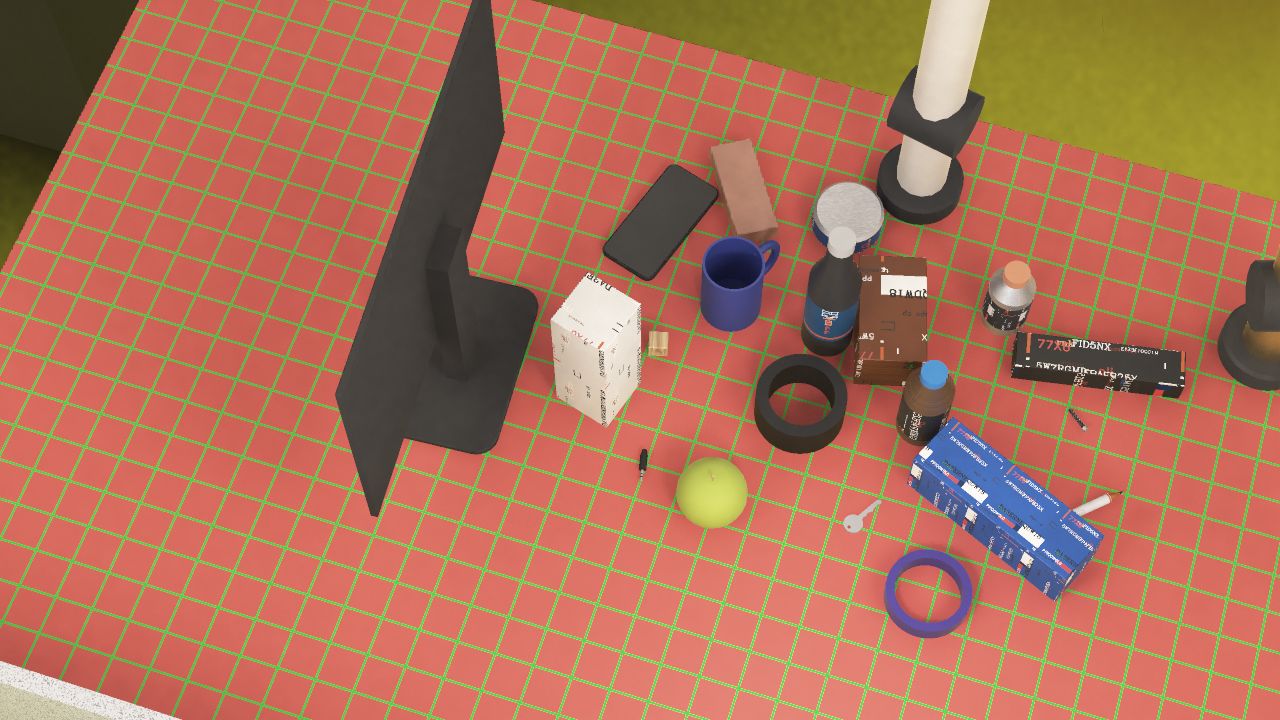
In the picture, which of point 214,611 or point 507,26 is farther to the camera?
point 507,26

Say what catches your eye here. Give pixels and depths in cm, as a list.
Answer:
- bottle [925,403]: 242.9 cm
- key [857,519]: 247.9 cm

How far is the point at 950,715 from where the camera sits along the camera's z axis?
238.2cm

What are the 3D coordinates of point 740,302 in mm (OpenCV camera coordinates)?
(116, -66, 2521)

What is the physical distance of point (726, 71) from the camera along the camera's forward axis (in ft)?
9.006

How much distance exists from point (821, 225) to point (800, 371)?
194 millimetres

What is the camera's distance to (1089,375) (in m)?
2.525

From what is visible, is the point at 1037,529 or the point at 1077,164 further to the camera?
the point at 1077,164

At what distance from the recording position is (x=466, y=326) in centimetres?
247.0

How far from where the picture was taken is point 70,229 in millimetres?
2647

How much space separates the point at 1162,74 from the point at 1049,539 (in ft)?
4.765

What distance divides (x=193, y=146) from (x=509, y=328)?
472 mm

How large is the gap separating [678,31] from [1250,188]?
38.01 inches

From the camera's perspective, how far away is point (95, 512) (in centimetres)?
248.7

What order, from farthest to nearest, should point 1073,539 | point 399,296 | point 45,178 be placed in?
1. point 45,178
2. point 1073,539
3. point 399,296

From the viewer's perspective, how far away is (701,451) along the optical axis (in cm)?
251.9

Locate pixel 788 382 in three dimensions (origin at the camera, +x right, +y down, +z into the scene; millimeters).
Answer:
(173, 26, 2552)

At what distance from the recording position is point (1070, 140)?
3560 mm
